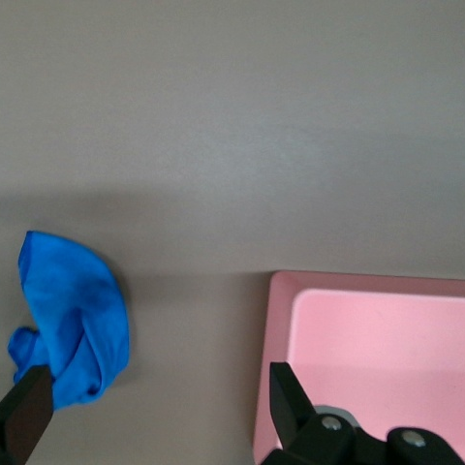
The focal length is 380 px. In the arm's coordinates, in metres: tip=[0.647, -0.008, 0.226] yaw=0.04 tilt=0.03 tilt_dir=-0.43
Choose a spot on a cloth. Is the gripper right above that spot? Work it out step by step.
Cloth: pixel (72, 293)
Going straight down, the gripper lands at: (167, 262)
Gap right in the image ~ -0.096 m
Gap up in the image ~ -0.025 m
Image right, in the arm's axes = (cos(yaw), sin(yaw)) = (cos(0.04), sin(0.04)) = (0.999, 0.040)
Image up, in the arm's axes = (-sin(yaw), cos(yaw)) = (-0.040, 0.999)
Move = gap right * image right + gap up * image up = -0.096 * (0.999, 0.040) + (-0.025) * (-0.040, 0.999) = (-0.095, -0.029) m
Goal = tip + move = (0.647, -0.008) + (-0.095, -0.029) = (0.552, -0.037) m
Distance to move = sqrt((-0.095)**2 + (-0.029)**2) = 0.099 m
Lined up (within 0.02 m)? 0.099 >= 0.02, so no
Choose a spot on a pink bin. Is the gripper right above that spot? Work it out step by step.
Pink bin: pixel (394, 351)
Going straight down, the gripper lands at: (167, 262)
Gap right in the image ~ 0.251 m
Gap up in the image ~ -0.105 m
Image right, in the arm's axes = (cos(yaw), sin(yaw)) = (cos(0.04), sin(0.04)) = (0.999, 0.040)
Image up, in the arm's axes = (-sin(yaw), cos(yaw)) = (-0.040, 0.999)
Move = gap right * image right + gap up * image up = 0.251 * (0.999, 0.040) + (-0.105) * (-0.040, 0.999) = (0.255, -0.095) m
Goal = tip + move = (0.647, -0.008) + (0.255, -0.095) = (0.902, -0.103) m
Distance to move = sqrt(0.255**2 + (-0.095)**2) = 0.272 m
Lined up (within 0.02 m)? 0.272 >= 0.02, so no
